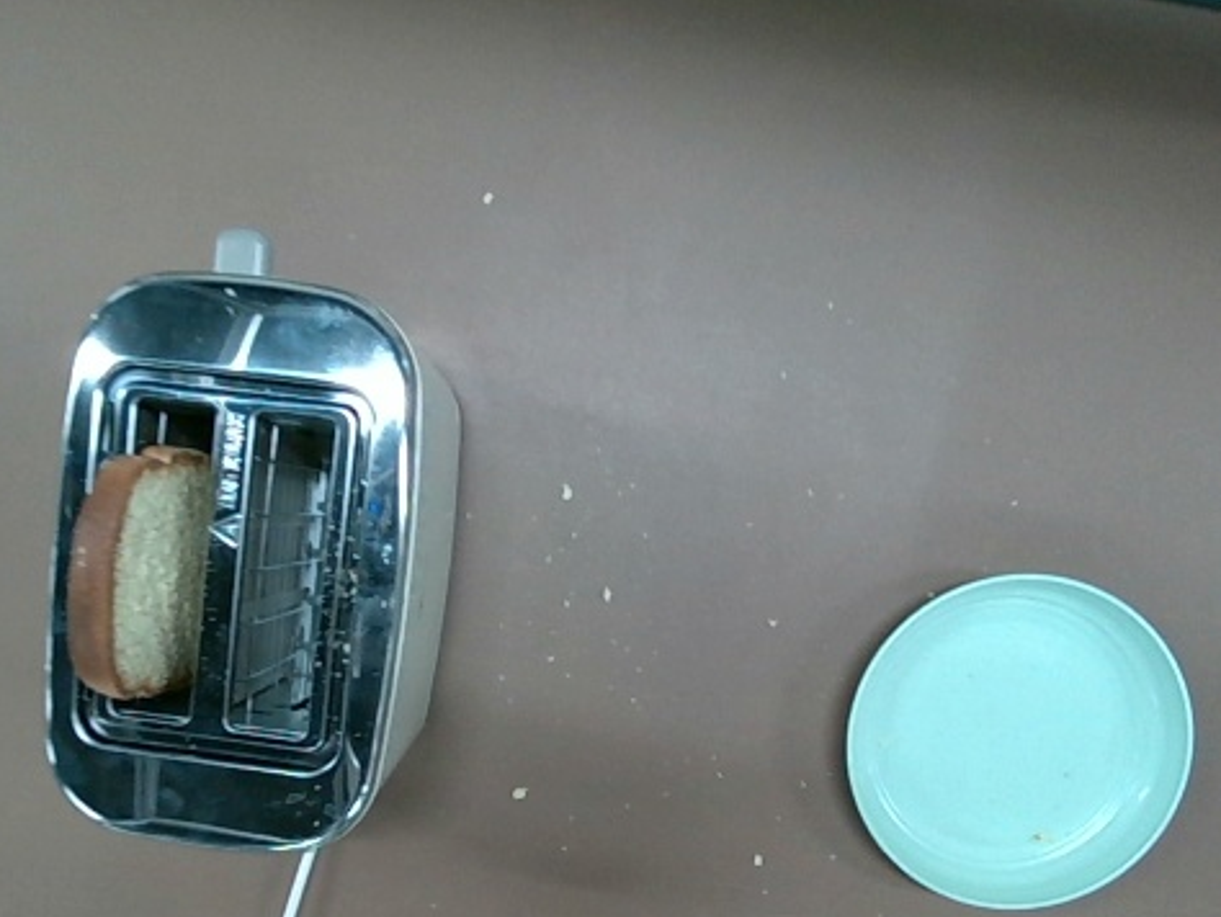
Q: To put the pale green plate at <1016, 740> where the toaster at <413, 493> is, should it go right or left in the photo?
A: left
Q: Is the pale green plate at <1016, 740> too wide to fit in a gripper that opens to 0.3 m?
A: no
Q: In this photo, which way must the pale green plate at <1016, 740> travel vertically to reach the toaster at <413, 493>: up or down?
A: up
